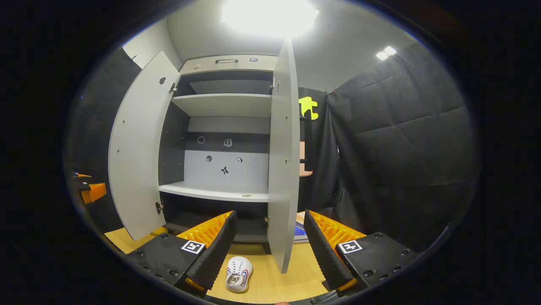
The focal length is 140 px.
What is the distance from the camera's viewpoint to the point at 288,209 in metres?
0.22

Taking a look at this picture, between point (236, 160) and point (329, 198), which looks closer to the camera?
point (236, 160)

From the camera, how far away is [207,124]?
28.18 inches

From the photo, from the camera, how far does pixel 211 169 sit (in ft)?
2.28

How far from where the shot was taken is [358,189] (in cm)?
75.9

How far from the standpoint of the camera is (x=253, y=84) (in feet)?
2.04

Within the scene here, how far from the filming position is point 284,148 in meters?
0.28

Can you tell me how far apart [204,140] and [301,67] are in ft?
4.15

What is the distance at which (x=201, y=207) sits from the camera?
657 millimetres

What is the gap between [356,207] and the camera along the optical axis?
2.425 ft

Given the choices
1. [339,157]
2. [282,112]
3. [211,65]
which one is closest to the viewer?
[282,112]

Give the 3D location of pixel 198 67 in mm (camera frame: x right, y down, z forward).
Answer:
(-369, -499, 456)

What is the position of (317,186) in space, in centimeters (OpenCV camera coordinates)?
(37.8, 29.0, 107.2)

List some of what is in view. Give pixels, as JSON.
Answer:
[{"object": "white shoe", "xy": [239, 274]}]

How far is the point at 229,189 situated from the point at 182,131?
0.46m

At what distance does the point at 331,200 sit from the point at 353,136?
64.0 cm

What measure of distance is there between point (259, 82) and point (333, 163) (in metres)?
0.89

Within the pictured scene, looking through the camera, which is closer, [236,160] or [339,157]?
[236,160]
